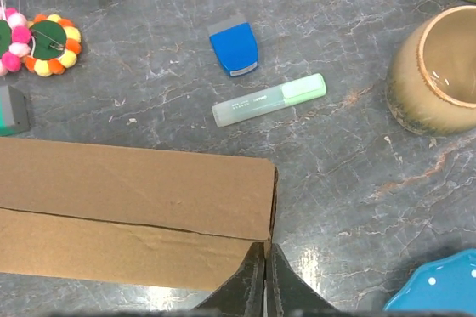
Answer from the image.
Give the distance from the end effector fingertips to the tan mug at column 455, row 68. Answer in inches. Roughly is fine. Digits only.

12

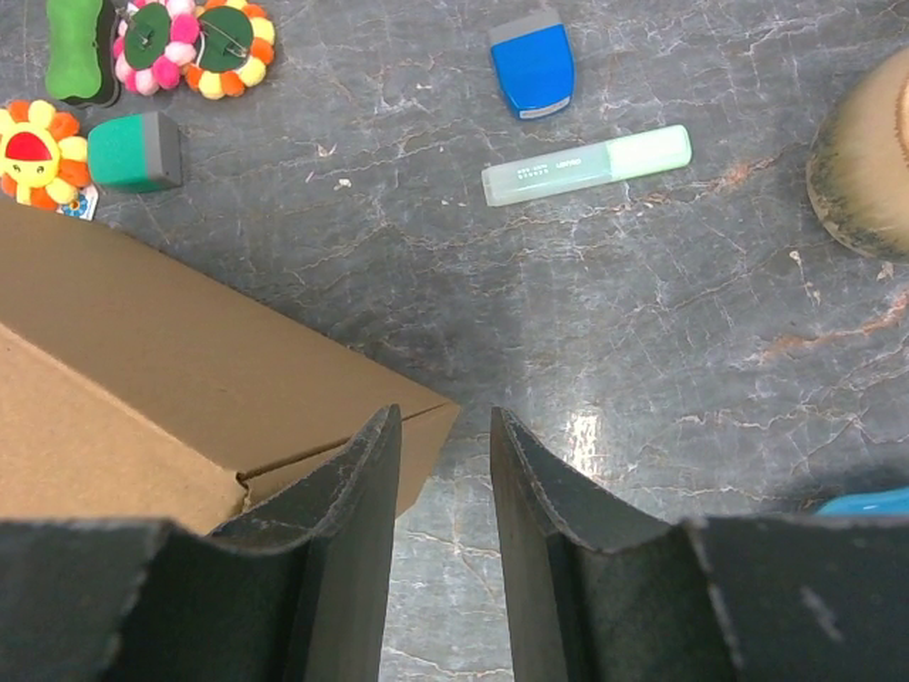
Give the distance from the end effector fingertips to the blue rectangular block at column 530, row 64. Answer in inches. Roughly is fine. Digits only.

10

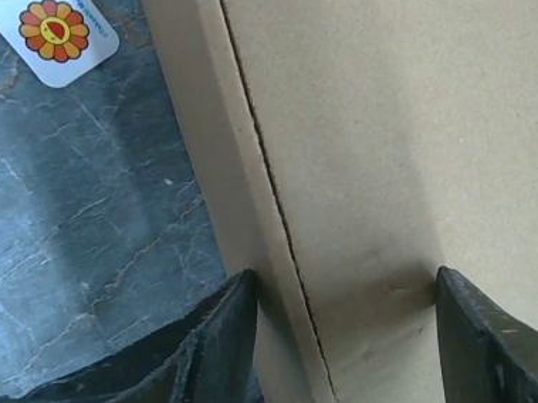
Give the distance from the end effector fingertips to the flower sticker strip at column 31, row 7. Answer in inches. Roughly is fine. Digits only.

5

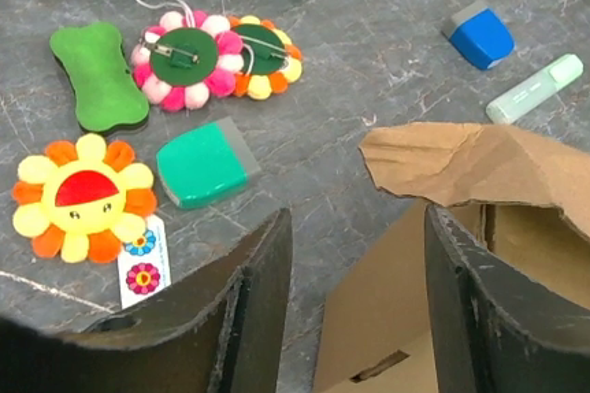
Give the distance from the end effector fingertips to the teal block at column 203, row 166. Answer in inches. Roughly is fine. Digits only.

7

